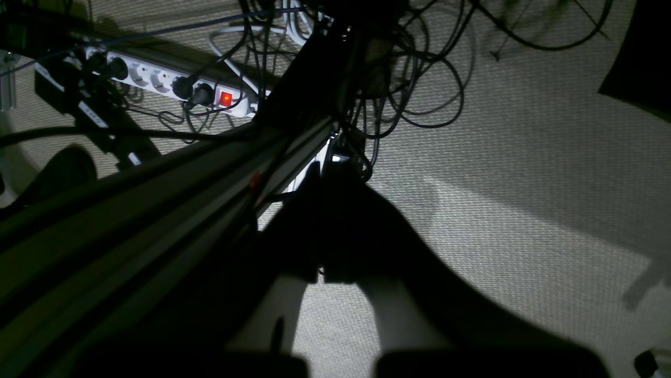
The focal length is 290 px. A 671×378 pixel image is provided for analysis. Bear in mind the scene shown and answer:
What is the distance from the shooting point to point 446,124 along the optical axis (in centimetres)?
52.2

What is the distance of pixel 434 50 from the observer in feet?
1.545

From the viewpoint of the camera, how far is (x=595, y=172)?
0.512m

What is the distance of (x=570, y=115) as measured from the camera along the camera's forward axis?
18.87 inches

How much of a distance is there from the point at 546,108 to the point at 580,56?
0.278 feet

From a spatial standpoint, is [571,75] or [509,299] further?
[509,299]

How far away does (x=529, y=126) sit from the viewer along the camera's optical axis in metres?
0.499

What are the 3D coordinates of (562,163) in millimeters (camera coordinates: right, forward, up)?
(409, 515, 47)

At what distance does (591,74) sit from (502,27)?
0.162 m

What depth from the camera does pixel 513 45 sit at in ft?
1.476

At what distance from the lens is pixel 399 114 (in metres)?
0.526

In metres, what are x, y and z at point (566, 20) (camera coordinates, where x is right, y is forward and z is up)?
(0.345, 0.424, 0.253)

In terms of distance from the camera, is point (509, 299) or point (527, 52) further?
point (509, 299)

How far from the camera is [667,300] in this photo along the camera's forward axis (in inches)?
23.24

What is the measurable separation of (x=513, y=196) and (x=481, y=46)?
28.6 centimetres

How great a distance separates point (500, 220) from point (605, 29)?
1.143 ft

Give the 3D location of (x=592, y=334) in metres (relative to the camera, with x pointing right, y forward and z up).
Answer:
(0.599, 0.663, -0.340)

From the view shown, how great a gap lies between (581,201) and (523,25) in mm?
342

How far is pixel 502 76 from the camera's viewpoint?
18.59 inches

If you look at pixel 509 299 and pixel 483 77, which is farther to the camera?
pixel 509 299

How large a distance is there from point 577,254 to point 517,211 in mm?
162
